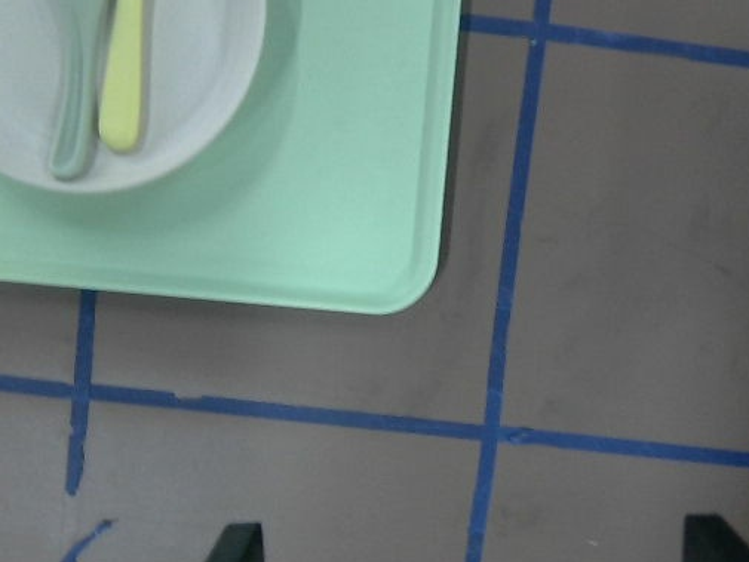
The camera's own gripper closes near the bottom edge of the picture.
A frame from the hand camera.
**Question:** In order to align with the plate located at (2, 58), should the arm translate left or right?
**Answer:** Left, as far as I can tell.

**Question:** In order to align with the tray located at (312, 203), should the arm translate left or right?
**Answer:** Left, as far as I can tell.

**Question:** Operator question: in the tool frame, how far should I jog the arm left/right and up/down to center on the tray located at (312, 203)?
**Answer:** Move 7.6 centimeters left and 8.1 centimeters up.

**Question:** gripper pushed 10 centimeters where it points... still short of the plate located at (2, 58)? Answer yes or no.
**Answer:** Yes

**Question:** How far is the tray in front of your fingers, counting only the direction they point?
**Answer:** I'd say 24.8 centimeters.

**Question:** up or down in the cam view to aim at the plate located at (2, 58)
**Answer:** In the picture, up.

